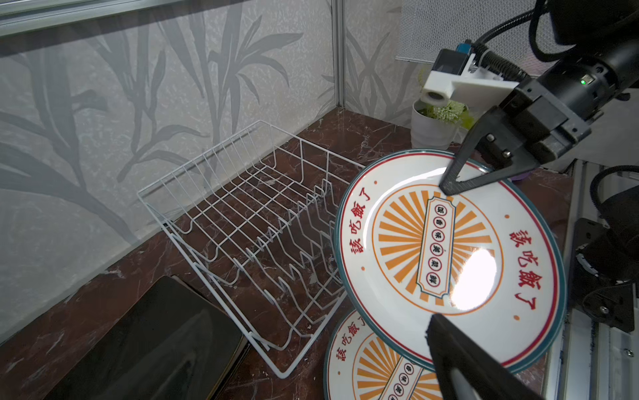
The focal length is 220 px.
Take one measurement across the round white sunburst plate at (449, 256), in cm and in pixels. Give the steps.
Real size ≈ 19.6 cm
Opposite edges: (335, 256), (561, 264)
Size in pixels = sqrt((561 - 335)^2 + (264 - 256)^2) = 226 px
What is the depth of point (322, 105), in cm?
88.9
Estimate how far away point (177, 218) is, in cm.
56.0
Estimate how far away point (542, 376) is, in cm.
30.5
